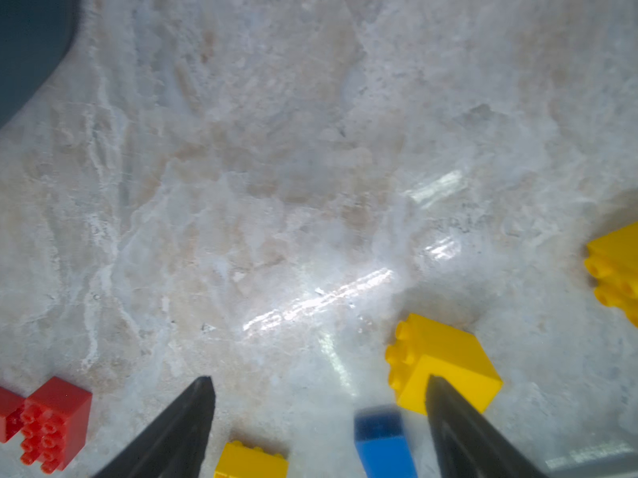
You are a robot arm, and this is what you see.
Tell me the along-axis distance from the gripper's tips to the yellow cube at pixel (434, 349). I need it in millimeters.
Answer: 28
Distance the end effector must still advance to draw level with the yellow brick at pixel (243, 462) (millimeters)?
Answer: 40
please estimate depth for the blue brick at pixel (378, 430)
I need it in millimeters.
Answer: 167
Where do I need to move, side to side and up and down, to be pointing at the yellow brick at pixel (243, 462) (millimeters)?
Answer: left 52, then down 126
Are you pointing at the yellow cube at pixel (434, 349) closely enough that the miss is under 30 mm? Yes or no?
Answer: no
